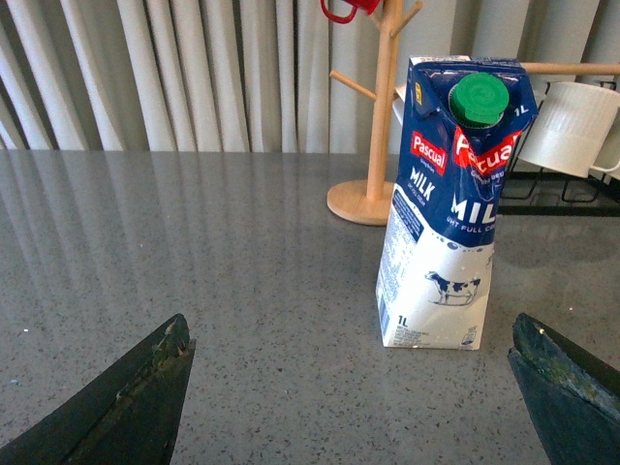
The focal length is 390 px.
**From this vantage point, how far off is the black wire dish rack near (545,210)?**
51.5 cm, roughly.

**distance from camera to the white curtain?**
The depth is 65.5 cm.

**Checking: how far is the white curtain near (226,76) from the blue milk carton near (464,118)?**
About 53.9 cm.

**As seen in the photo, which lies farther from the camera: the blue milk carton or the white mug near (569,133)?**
The white mug is deeper.

